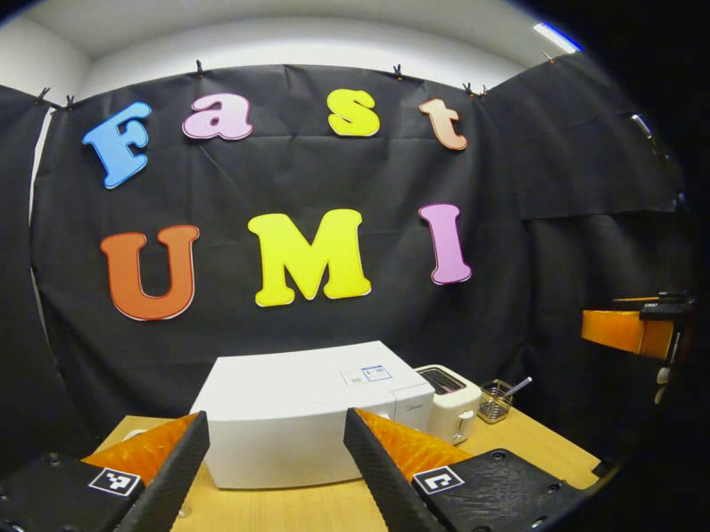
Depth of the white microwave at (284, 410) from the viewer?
It's roughly 33.7 cm from the lens.

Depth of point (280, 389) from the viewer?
It's roughly 39.7 cm from the lens.

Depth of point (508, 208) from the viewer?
It's roughly 93.3 cm from the lens.

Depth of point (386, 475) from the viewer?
It's roughly 7.9 cm from the lens.

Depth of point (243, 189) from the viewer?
It's roughly 72.7 cm from the lens.

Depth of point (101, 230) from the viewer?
It's roughly 55.6 cm from the lens.

